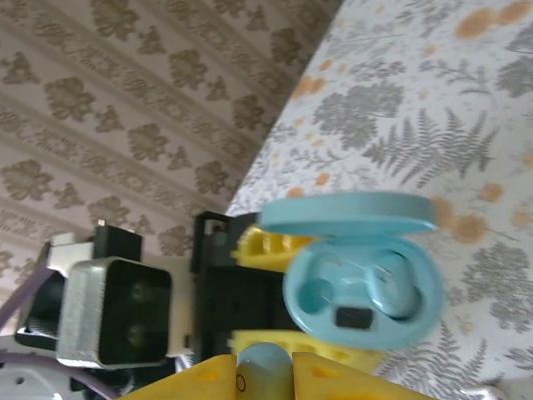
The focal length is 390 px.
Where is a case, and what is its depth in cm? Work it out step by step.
Location: (361, 284)
Edges: (284, 279), (434, 264)
Apparent span = √((434 - 284)² + (279 - 264)²) = 151 px
Actual span ≈ 5.6 cm
Depth = focal length × actual span / apparent span = 390 × 5.6 / 151 = 14.5 cm
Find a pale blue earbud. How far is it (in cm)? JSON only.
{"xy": [264, 391], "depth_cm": 8.5}
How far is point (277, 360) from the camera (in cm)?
8.8
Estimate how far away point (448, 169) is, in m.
0.403
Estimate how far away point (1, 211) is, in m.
0.590
